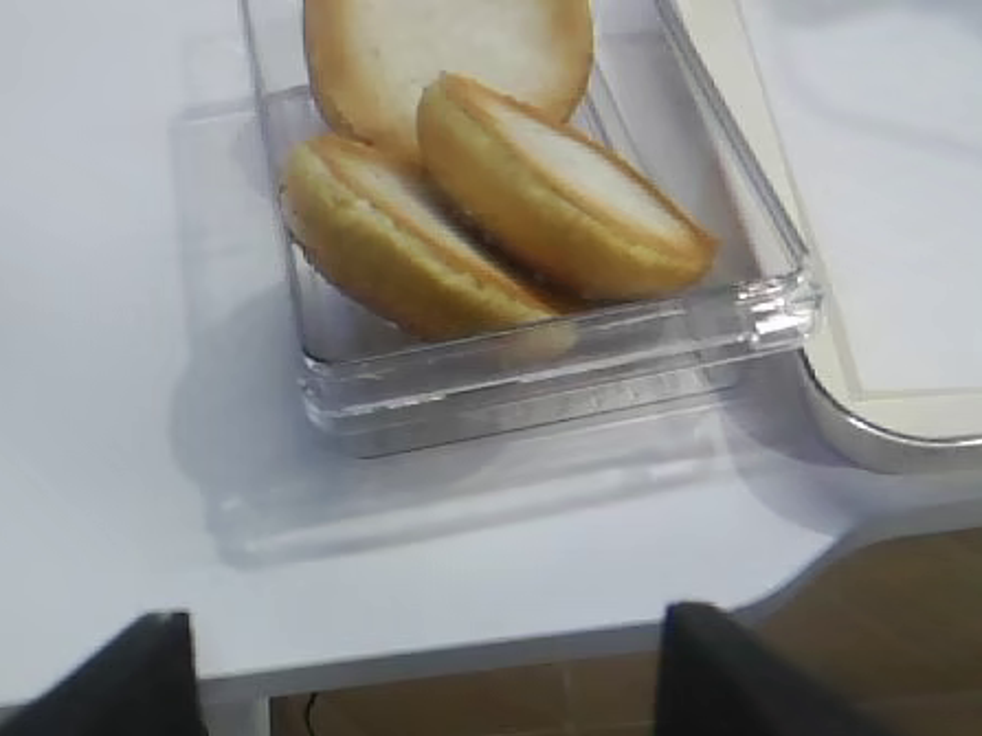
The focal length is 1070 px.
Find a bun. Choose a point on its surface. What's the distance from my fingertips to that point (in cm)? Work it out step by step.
Where the fingertips would meet: at (422, 725), depth ≈ 12.1 cm
Bun: at (559, 203), depth ≈ 27.5 cm
Forward = object depth − fingertip depth = 27.5 − 12.1 = 15.4 cm
Right of the fingertips ≈ 3.6 cm
Down from the fingertips ≈ -9.8 cm
Distance = √(forward² + right² + down²) = √(15.4² + 3.6² + (-9.8)²) = 18.6 cm
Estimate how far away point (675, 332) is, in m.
0.276
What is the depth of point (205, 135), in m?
0.410
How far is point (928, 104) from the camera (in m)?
0.388
